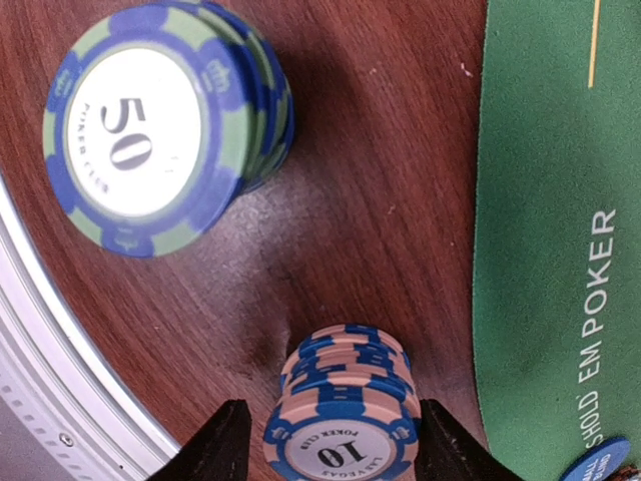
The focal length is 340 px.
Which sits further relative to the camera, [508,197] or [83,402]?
[83,402]

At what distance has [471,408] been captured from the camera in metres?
0.11

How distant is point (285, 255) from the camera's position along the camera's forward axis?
3.70 inches

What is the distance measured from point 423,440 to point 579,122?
0.324ft

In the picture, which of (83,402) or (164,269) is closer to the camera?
(164,269)

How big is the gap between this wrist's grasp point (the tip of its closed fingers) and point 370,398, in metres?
0.03

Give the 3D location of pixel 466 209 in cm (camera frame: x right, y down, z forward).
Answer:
(3.8, -0.8, 8.7)

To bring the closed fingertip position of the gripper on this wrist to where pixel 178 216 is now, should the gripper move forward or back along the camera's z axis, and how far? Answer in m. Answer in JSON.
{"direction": "back", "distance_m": 0.046}

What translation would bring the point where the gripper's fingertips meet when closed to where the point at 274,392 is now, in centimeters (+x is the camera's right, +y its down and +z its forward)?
(-1.9, -0.1, 1.8)

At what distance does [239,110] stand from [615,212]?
112mm

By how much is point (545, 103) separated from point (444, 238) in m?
0.05

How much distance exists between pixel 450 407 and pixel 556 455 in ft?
0.26

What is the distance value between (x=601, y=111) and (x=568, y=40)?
0.076 feet

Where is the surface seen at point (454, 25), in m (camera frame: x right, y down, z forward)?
(0.034, -0.056, 0.073)

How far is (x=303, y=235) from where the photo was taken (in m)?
0.09

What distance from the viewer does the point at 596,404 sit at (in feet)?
0.34

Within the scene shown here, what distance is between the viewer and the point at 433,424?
75mm

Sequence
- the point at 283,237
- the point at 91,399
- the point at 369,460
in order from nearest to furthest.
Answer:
the point at 369,460
the point at 283,237
the point at 91,399

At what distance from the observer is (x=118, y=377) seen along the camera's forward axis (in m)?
0.12

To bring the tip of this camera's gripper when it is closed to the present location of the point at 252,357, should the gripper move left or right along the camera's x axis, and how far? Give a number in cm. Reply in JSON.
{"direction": "left", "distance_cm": 2.5}

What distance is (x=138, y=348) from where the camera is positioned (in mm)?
109

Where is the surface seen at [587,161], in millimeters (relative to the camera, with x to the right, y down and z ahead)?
(77, -23, 78)

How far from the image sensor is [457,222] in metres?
0.09

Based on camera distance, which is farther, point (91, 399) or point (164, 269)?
point (91, 399)

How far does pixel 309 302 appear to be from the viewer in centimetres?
9.8

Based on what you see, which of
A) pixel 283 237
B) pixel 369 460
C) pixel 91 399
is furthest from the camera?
pixel 91 399
